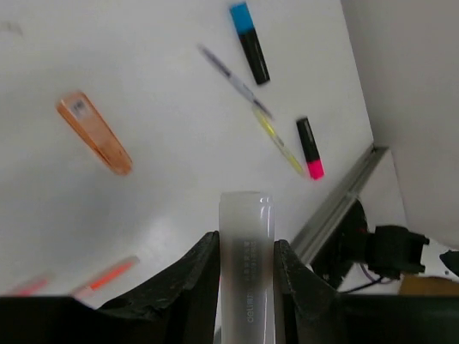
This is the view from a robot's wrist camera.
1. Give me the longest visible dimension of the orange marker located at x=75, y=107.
8.5 cm
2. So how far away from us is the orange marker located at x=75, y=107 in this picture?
29.3 cm
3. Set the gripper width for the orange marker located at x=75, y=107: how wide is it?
2.5 cm
